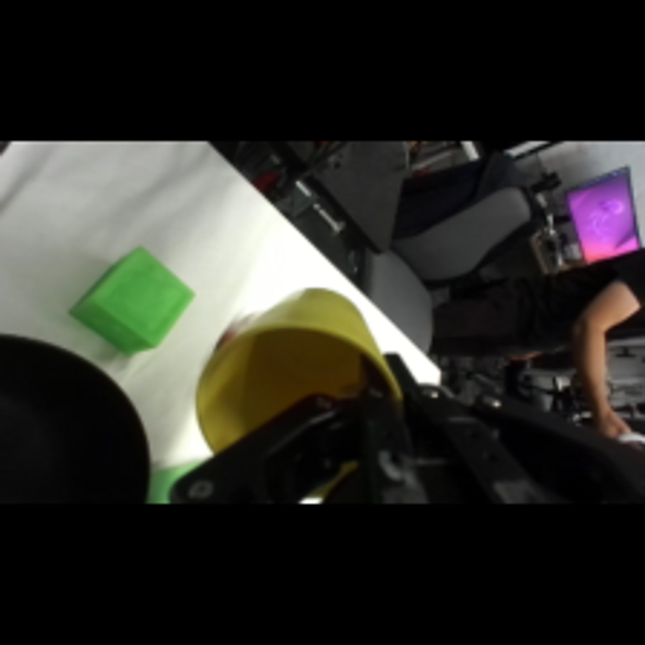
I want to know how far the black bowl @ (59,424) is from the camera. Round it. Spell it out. Twenty-four centimetres.
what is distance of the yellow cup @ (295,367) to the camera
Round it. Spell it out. Twenty centimetres.
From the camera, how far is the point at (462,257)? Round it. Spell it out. One hundred twenty-seven centimetres.
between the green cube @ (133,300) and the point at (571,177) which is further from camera The point at (571,177).
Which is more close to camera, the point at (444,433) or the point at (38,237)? The point at (444,433).
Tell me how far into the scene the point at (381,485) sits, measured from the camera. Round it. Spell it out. Seven centimetres.
